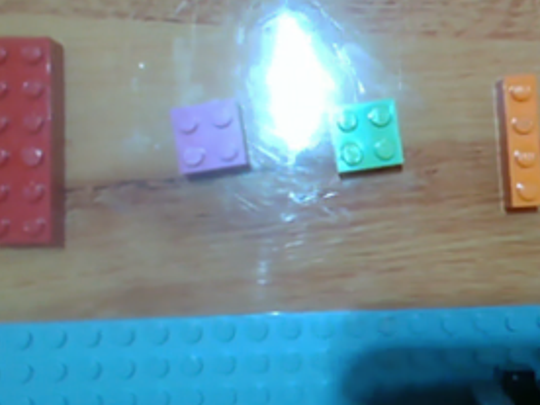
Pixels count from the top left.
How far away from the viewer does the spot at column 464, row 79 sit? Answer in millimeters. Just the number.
219
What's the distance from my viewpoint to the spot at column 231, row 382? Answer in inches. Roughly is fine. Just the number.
9
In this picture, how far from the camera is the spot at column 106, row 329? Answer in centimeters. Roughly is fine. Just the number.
22
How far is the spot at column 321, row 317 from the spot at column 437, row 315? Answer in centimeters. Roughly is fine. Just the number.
3
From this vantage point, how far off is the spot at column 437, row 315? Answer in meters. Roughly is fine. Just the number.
0.22
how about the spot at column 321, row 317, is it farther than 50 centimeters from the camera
no
